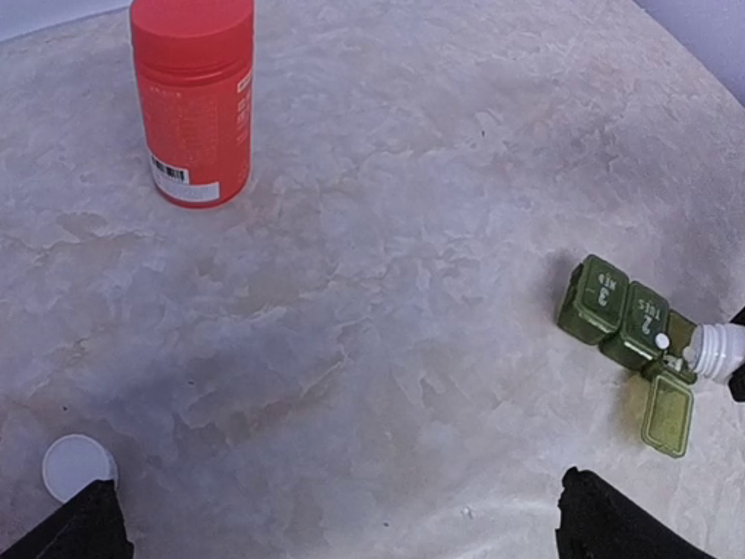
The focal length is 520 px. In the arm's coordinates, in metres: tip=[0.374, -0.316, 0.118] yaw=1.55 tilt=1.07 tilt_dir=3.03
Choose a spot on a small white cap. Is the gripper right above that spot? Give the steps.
Small white cap: at (78, 460)
Where the gripper would land: (296, 539)
Error right in the picture ≈ -0.088 m
Error up in the picture ≈ 0.023 m
Picture right, in the arm's axes = (cos(yaw), sin(yaw)) = (cos(1.55), sin(1.55)) = (0.021, 1.000)
Picture up, in the arm's axes = (-sin(yaw), cos(yaw)) = (-1.000, 0.021)
Move = error right · picture right + error up · picture up = -0.088 · (0.021, 1.000) + 0.023 · (-1.000, 0.021) = (-0.025, -0.088) m
Goal = tip + move = (0.374, -0.316) + (-0.025, -0.088) = (0.349, -0.404) m
Length of the move = √((-0.025)² + (-0.088)²) = 0.091 m
Lined up (within 0.02 m)? 0.091 ≥ 0.02, so no
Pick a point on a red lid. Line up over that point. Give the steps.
Red lid: at (192, 21)
Where the gripper would land: (296, 539)
Error right in the picture ≈ -0.053 m
Error up in the picture ≈ 0.165 m
Picture right, in the arm's axes = (cos(yaw), sin(yaw)) = (cos(1.55), sin(1.55)) = (0.021, 1.000)
Picture up, in the arm's axes = (-sin(yaw), cos(yaw)) = (-1.000, 0.021)
Move = error right · picture right + error up · picture up = -0.053 · (0.021, 1.000) + 0.165 · (-1.000, 0.021) = (-0.166, -0.050) m
Goal = tip + move = (0.374, -0.316) + (-0.166, -0.050) = (0.208, -0.366) m
Length of the move = √((-0.166)² + (-0.050)²) = 0.173 m
Lined up to begin with (within 0.02 m)? 0.173 ≥ 0.02, so no
